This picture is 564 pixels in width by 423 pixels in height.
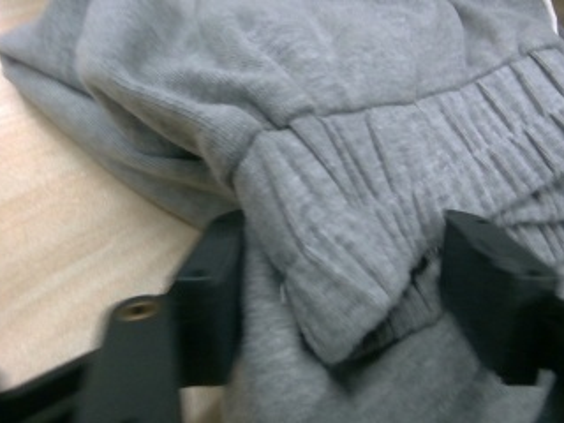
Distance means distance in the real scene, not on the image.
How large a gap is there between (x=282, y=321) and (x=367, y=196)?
0.117 ft

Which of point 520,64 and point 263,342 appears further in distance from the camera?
point 520,64

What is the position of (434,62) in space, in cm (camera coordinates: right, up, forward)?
(5.1, 5.0, 12.4)

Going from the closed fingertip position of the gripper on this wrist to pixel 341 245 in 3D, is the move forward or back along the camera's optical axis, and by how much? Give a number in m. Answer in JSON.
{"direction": "back", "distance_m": 0.026}

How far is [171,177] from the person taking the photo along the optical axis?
0.332ft

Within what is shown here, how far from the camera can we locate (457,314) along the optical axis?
83 mm

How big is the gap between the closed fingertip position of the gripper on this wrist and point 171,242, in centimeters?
5.3

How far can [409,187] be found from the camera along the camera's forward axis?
3.70 inches

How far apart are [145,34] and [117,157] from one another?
0.112 feet

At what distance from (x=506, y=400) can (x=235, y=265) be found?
0.066 meters

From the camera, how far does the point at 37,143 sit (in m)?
0.126

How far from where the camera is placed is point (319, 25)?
0.388 ft

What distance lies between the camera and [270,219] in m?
0.088

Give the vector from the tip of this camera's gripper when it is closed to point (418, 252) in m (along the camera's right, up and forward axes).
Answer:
(0.012, -0.004, -0.022)

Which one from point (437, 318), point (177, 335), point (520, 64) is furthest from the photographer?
point (520, 64)

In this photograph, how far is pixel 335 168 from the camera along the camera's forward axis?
0.304 ft

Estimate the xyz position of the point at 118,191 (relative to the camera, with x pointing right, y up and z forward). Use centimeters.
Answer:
(-4.7, 0.6, 11.5)

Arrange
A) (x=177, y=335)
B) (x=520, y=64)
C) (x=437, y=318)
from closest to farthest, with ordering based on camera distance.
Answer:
(x=177, y=335), (x=437, y=318), (x=520, y=64)

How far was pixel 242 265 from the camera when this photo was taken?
0.283ft

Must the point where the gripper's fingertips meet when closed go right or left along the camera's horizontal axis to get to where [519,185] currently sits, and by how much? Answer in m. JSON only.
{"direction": "right", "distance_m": 0.044}

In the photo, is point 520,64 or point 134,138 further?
point 520,64

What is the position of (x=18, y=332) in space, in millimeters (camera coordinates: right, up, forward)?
(-63, -29, 97)

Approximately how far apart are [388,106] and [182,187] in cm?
6.0

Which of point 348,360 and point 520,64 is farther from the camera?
point 520,64

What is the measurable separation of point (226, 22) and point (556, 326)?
0.108m

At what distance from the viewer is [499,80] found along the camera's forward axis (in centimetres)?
12.3

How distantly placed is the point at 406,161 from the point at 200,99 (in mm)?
55
